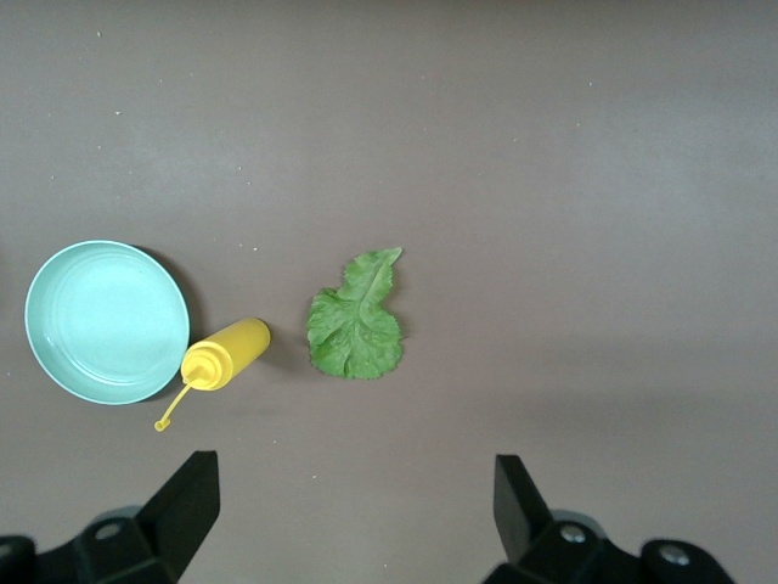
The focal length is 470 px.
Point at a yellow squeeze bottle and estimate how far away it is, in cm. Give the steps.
Pixel: (214, 359)
Edges: (190, 348), (219, 388)
Apparent span = sqrt((219 - 190)^2 + (388 - 348)^2) = 49 px
Actual span ≈ 4.6 cm
Depth = focal length * actual span / apparent span = 470 * 4.6 / 49 = 44.1 cm
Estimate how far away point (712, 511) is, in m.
0.582
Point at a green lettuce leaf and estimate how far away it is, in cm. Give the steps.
Pixel: (355, 337)
Edges: (354, 258), (354, 377)
Apparent span = 377 - 258 = 119 px
Actual span ≈ 14.4 cm
Depth = focal length * actual span / apparent span = 470 * 14.4 / 119 = 56.9 cm
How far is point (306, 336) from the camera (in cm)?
57.2
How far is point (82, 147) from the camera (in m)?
0.552
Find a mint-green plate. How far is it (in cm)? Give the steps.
Pixel: (106, 316)
Edges: (26, 323), (189, 323)
Apparent span = 189 - 26 = 163 px
Actual span ≈ 19.7 cm
Depth = focal length * actual span / apparent span = 470 * 19.7 / 163 = 56.8 cm
